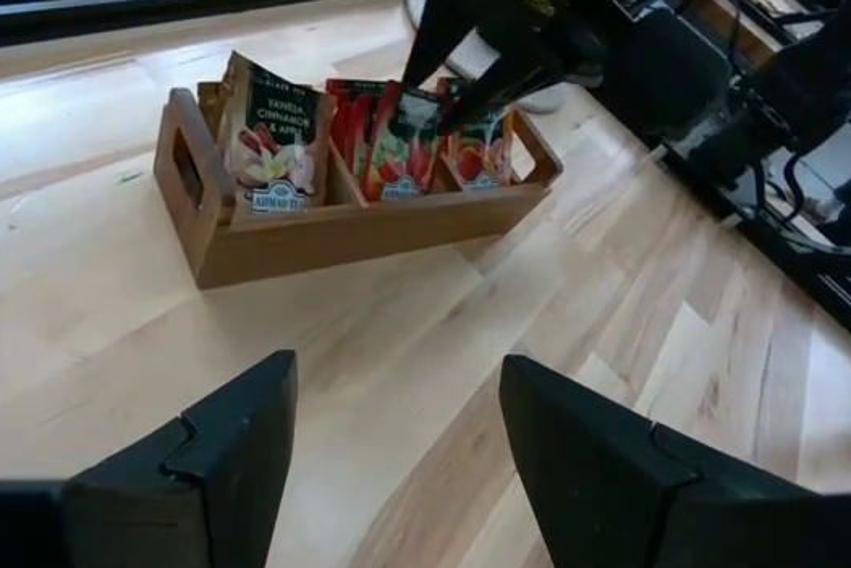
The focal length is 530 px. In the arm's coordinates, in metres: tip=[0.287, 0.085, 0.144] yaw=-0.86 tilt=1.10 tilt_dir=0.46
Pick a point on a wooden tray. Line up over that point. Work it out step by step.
Wooden tray: at (270, 245)
Spot straight below the gripper: (236, 542)
Gap right in the image: about -0.013 m (as if seen from straight overhead; perspective puts the point's pixel right of the landing spot)
Gap up in the image: about 0.125 m
Image right, in the arm's axes = (cos(yaw), sin(yaw)) = (cos(-0.86), sin(-0.86)) = (0.652, -0.758)
Image up, in the arm's axes = (-sin(yaw), cos(yaw)) = (0.758, 0.652)
Move = gap right * image right + gap up * image up = -0.013 * (0.652, -0.758) + 0.125 * (0.758, 0.652) = (0.086, 0.091) m
Goal = tip + move = (0.287, 0.085) + (0.086, 0.091) = (0.373, 0.176) m
Distance to move = sqrt(0.086^2 + 0.091^2) = 0.125 m
Lined up before the move (within 0.02 m)? 0.125 >= 0.02, so no
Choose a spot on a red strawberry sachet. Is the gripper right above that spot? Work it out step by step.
Red strawberry sachet: at (403, 141)
Spot straight below the gripper: (236, 542)
Gap right in the image: about 0.046 m
Gap up in the image: about 0.201 m
Image right, in the arm's axes = (cos(yaw), sin(yaw)) = (cos(-0.86), sin(-0.86)) = (0.652, -0.758)
Image up, in the arm's axes = (-sin(yaw), cos(yaw)) = (0.758, 0.652)
Move = gap right * image right + gap up * image up = 0.046 * (0.652, -0.758) + 0.201 * (0.758, 0.652) = (0.182, 0.096) m
Goal = tip + move = (0.287, 0.085) + (0.182, 0.096) = (0.469, 0.181) m
Distance to move = sqrt(0.182^2 + 0.096^2) = 0.206 m
Lined up (within 0.02 m)? 0.206 >= 0.02, so no
